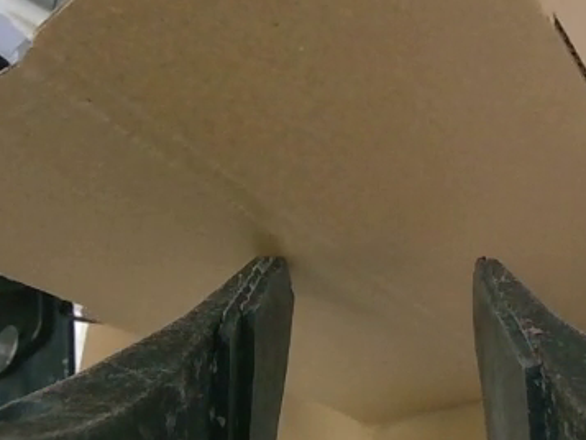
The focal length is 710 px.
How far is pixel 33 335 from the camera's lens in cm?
45.7

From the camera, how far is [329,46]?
0.11m

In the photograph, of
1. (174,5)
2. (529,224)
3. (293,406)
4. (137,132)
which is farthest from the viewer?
(293,406)

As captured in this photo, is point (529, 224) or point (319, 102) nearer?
point (319, 102)

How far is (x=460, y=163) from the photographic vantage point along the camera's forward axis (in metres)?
0.13

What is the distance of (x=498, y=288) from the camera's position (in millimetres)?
118

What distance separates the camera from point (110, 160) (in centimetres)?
13.1

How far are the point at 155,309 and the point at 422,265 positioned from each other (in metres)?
0.07

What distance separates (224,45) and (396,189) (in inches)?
1.88

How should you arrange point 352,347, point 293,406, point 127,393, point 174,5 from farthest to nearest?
point 293,406 → point 352,347 → point 174,5 → point 127,393

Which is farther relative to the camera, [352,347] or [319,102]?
[352,347]

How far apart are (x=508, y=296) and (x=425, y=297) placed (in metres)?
0.06

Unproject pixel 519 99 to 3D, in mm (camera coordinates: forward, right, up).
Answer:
(120, 40, 21)

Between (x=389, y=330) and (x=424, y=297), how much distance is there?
0.02 metres

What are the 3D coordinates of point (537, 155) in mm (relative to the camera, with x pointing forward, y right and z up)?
(133, 47, 13)

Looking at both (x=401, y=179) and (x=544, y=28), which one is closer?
(x=544, y=28)

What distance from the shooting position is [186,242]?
15.3 centimetres

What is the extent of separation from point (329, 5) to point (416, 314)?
10.2cm

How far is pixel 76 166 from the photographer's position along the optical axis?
0.13m

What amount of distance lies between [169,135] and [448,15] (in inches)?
2.03

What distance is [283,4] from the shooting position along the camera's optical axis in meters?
0.10

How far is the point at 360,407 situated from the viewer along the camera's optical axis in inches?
9.59

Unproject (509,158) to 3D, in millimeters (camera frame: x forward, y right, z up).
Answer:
(133, 42, 12)
